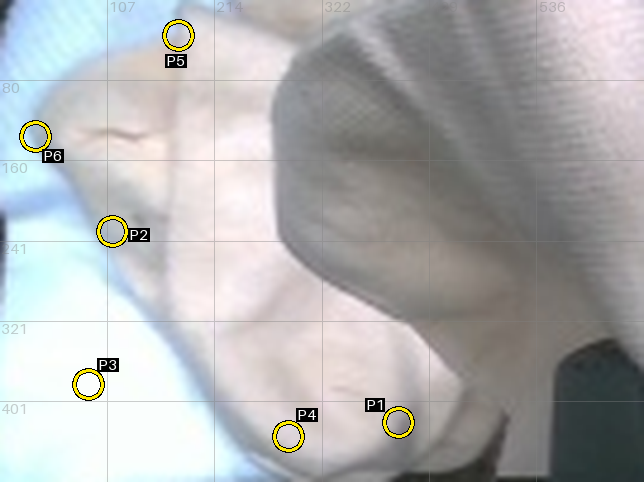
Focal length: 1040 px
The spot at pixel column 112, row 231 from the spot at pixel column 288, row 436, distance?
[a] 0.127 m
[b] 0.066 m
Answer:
b
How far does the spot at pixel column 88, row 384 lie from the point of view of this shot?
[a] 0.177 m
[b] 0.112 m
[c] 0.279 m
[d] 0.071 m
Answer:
c
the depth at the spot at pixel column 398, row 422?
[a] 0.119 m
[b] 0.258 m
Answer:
b
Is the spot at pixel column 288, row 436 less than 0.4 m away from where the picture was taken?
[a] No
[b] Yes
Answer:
b
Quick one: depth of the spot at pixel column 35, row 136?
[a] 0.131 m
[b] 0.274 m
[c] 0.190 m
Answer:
b
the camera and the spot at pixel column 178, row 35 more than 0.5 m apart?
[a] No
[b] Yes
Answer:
a
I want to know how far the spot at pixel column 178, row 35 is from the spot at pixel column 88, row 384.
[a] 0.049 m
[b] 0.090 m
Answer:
b
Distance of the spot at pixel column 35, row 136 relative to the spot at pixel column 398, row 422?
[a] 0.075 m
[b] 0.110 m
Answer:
b
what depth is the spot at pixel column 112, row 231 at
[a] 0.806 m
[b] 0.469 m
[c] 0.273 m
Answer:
c
